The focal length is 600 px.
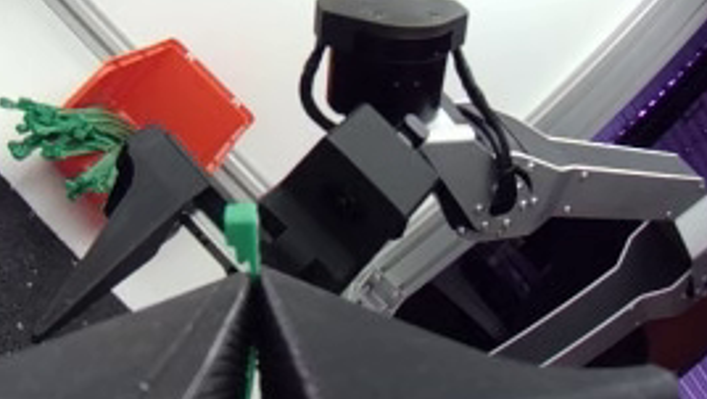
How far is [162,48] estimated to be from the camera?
2.122ft

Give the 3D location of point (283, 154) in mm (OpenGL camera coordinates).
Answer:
(-99, 63, -844)

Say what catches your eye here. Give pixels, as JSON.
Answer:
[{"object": "short green stub", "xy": [241, 239]}]

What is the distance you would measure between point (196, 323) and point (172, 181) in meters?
0.177

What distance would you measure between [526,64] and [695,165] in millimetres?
2093

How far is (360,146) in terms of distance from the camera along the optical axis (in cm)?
21.2

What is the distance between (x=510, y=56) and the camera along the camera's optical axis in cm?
78.2

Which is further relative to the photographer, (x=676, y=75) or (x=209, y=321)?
(x=676, y=75)

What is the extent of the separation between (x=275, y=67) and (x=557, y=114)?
39.3cm

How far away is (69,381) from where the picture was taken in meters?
0.046

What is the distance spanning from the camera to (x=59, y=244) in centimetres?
46.7

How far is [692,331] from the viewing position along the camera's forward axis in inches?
78.45

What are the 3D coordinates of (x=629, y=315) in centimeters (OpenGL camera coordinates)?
(26.6, -11.6, -52.5)

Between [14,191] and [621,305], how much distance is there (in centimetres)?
56.1

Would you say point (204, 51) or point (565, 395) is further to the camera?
point (204, 51)

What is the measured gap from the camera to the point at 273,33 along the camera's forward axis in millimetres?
785

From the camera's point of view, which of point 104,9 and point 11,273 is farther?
point 104,9

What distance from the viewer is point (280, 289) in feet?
0.315
